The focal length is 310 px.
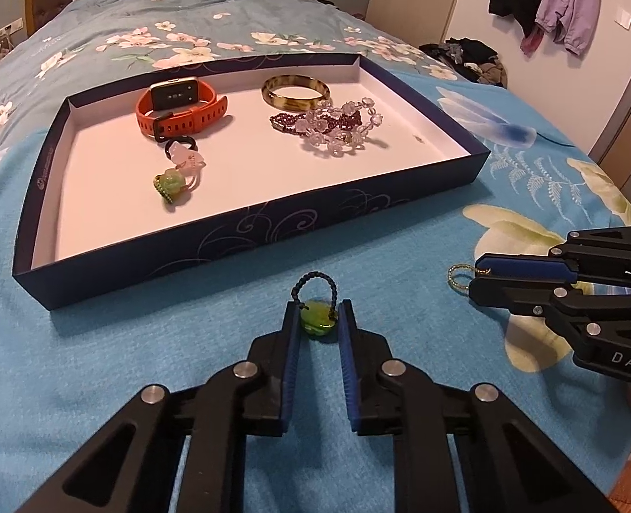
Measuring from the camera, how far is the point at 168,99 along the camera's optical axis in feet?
0.675

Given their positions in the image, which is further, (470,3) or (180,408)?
(470,3)

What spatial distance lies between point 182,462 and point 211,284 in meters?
0.081

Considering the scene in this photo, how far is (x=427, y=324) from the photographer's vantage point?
5.51 inches

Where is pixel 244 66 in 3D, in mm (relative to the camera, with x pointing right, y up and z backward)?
(-66, 172, -235)

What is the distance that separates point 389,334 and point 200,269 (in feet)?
0.306

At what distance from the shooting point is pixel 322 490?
0.091 meters

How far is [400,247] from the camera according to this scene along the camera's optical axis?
166 mm

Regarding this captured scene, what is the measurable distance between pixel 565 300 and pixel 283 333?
0.398 feet

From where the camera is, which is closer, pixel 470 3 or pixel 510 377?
pixel 510 377

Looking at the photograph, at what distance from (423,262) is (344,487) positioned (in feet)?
0.396

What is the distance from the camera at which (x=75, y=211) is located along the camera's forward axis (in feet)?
0.469

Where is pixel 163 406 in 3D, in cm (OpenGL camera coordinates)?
(-3.9, -4.0, -6.6)

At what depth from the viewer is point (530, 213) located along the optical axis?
0.682 feet

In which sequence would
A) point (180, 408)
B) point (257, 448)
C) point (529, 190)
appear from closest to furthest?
point (180, 408) → point (257, 448) → point (529, 190)

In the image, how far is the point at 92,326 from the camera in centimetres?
11.1

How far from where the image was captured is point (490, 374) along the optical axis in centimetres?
12.7

